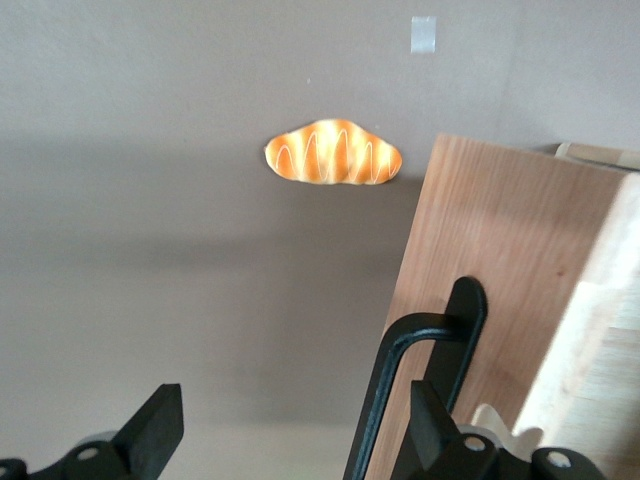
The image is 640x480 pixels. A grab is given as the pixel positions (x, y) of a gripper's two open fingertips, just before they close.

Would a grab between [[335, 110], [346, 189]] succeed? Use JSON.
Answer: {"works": true}

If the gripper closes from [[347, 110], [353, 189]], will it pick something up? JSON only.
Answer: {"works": true}

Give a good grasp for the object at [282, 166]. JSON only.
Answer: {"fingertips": [[332, 191], [336, 108]]}

